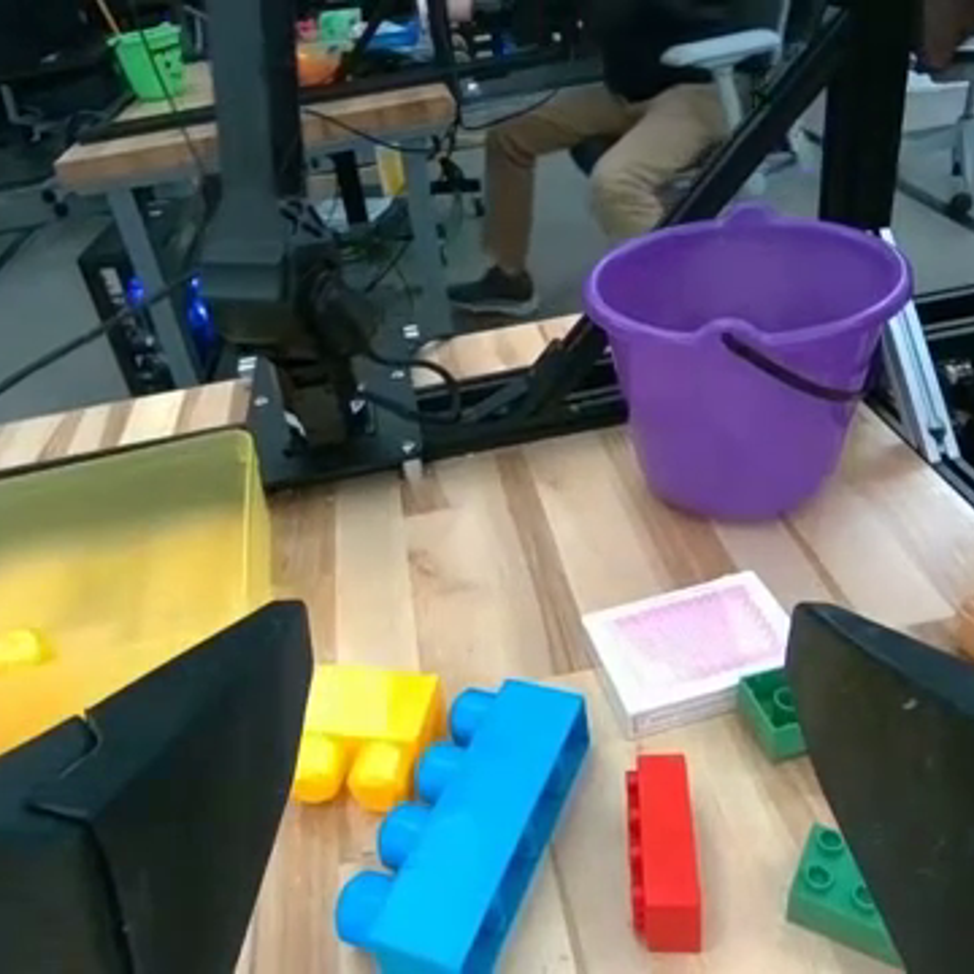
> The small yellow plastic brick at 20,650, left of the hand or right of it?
Left.
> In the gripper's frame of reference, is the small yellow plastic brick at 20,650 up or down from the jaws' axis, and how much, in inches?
Down: 6.3 inches.
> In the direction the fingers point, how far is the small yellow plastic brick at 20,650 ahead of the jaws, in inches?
10.9 inches.
